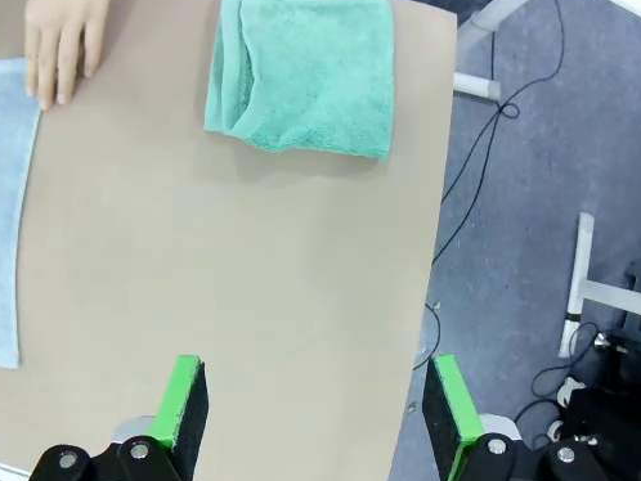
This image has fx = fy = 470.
Where along the depth axis is pixel [639, 145], counting from the camera (meters)? -> About 1.51 m.
Is it pixel [213, 311] or pixel [613, 112] that's farther from the camera? -> Pixel [613, 112].
camera to pixel [85, 214] distance pls
[meters] -> About 0.44 m.
Give me the depth of pixel [624, 169]. [meters] -> About 1.50 m.
Range to pixel [538, 305] (meters)? -> About 1.48 m.
Pixel [85, 214] from pixel [639, 145], distance (meters)? -> About 1.88 m.
How much is the distance from pixel [538, 305] to pixel [213, 311] (meters)? -> About 1.34 m.
What's the distance to pixel [94, 154] from the camera position (meters)? -> About 0.43 m.
